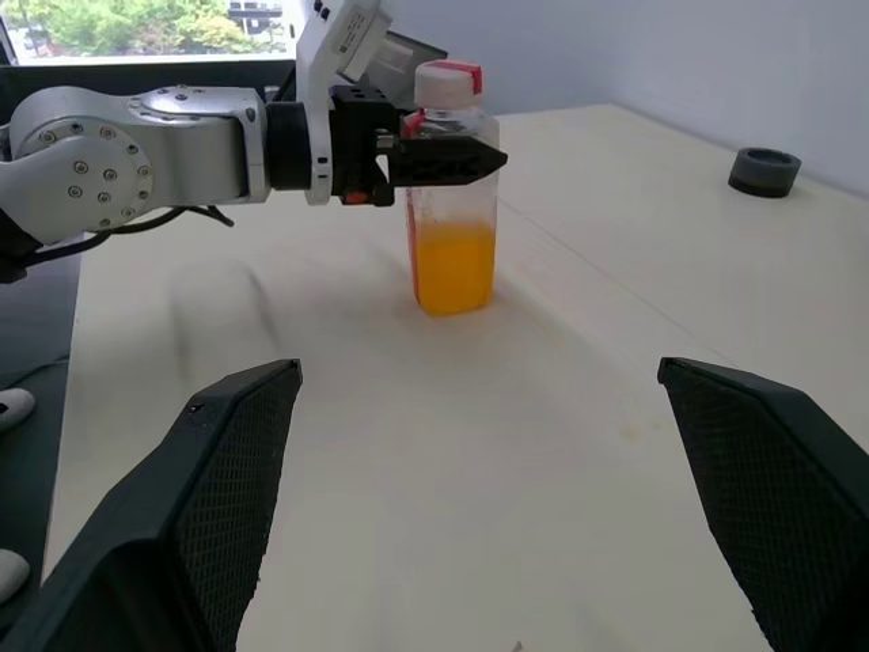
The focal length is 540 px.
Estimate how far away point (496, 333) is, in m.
0.367
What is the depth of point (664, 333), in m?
0.373
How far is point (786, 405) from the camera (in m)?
0.073
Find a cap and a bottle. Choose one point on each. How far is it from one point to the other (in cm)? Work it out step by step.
Cap: at (448, 84), depth: about 28.4 cm
Bottle: at (451, 220), depth: about 33.2 cm
Gap across the image: about 6.3 cm
Depth gap = 33.2 - 28.4 = 4.8 cm
Total distance = sqrt(gap across the image^2 + depth gap^2) = sqrt(6.3^2 + 4.8^2) = 7.9 cm
